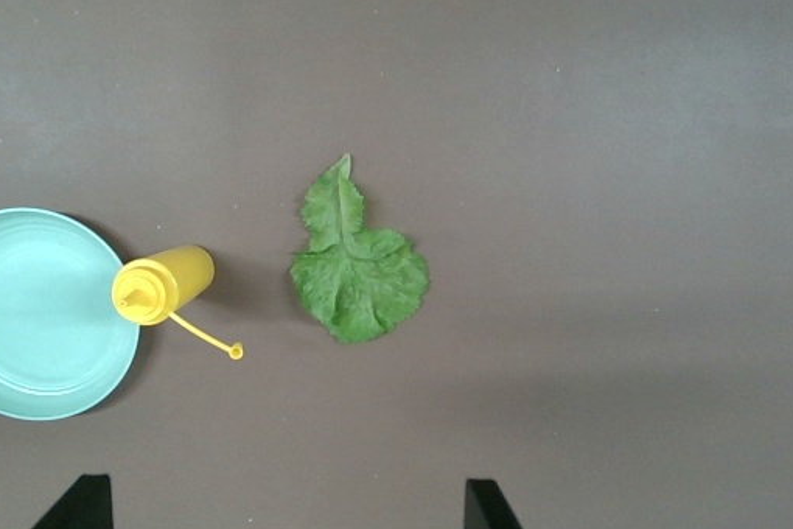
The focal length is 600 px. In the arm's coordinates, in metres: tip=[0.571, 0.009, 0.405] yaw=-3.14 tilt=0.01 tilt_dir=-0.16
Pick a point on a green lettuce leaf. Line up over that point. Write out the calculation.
Green lettuce leaf: pixel (363, 279)
Spot straight below the gripper: (320, 289)
Offset right in the picture ≈ 0.040 m
Offset up in the picture ≈ 0.009 m
Picture right, in the arm's axes = (cos(yaw), sin(yaw)) = (cos(-3.14), sin(-3.14)) = (-1.000, -0.002)
Picture up, in the arm's axes = (-sin(yaw), cos(yaw)) = (0.002, -1.000)
Move = offset right × picture right + offset up × picture up = 0.040 × (-1.000, -0.002) + 0.009 × (0.002, -1.000) = (-0.040, -0.009) m
Target = tip + move = (0.571, 0.009) + (-0.040, -0.009) = (0.531, 0.000) m
Length of the move = √((-0.040)² + (-0.009)²) = 0.041 m
Already lined up (within 0.02 m)? 0.041 ≥ 0.02, so no
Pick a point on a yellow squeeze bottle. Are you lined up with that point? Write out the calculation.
Yellow squeeze bottle: pixel (151, 287)
Spot straight below the gripper: (320, 289)
Offset right in the picture ≈ -0.112 m
Offset up in the picture ≈ 0.023 m
Picture right, in the arm's axes = (cos(yaw), sin(yaw)) = (cos(-3.14), sin(-3.14)) = (-1.000, -0.002)
Picture up, in the arm's axes = (-sin(yaw), cos(yaw)) = (0.002, -1.000)
Move = offset right × picture right + offset up × picture up = -0.112 × (-1.000, -0.002) + 0.023 × (0.002, -1.000) = (0.112, -0.023) m
Target = tip + move = (0.571, 0.009) + (0.112, -0.023) = (0.683, -0.014) m
Length of the move = √(0.112² + (-0.023)²) = 0.114 m
Lined up (within 0.02 m)? 0.114 ≥ 0.02, so no
